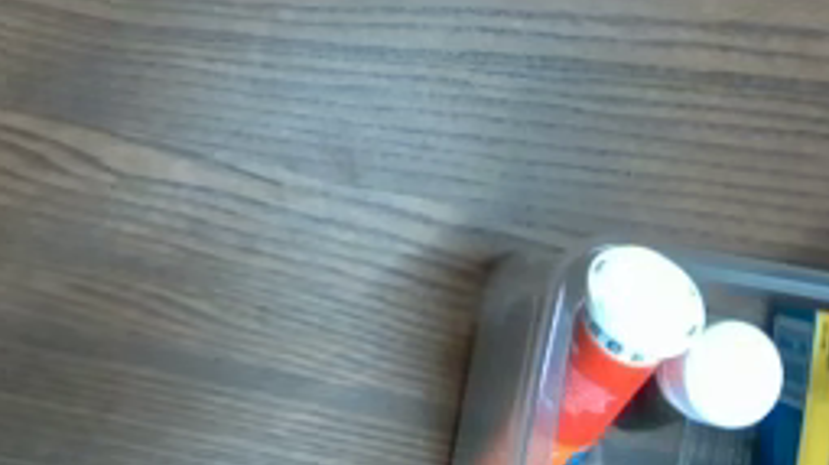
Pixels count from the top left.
Prompt: Check whether the width of the white cap seen at (720, 382) is under 6 centimetres.
A: Yes
B: No
Response: A

Prompt: Guess how far the white cap seen at (720, 382) is from the lens.
A: 29.4 centimetres
B: 305.3 centimetres
C: 140.0 centimetres
D: 64.2 centimetres
Response: A

